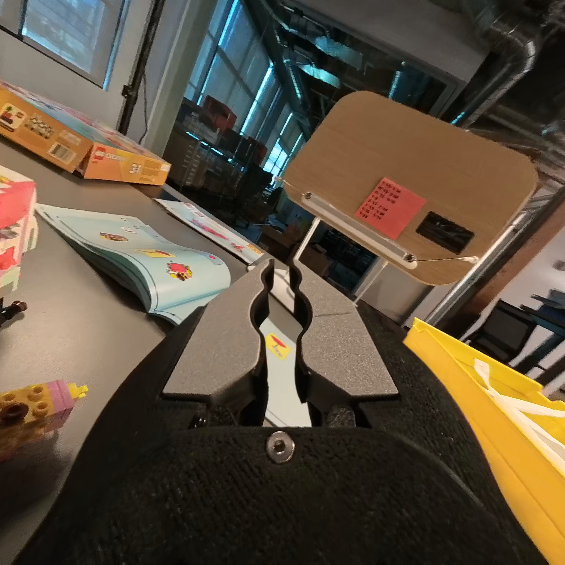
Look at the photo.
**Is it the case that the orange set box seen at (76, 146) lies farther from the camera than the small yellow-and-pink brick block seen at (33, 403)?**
Yes

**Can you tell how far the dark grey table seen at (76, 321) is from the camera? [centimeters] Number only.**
17.2

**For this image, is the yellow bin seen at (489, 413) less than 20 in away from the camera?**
Yes

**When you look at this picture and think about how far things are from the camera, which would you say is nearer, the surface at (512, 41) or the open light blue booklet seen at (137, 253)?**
open light blue booklet seen at (137, 253)

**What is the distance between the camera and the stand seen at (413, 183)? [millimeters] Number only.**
382

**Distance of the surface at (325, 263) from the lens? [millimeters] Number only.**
2955

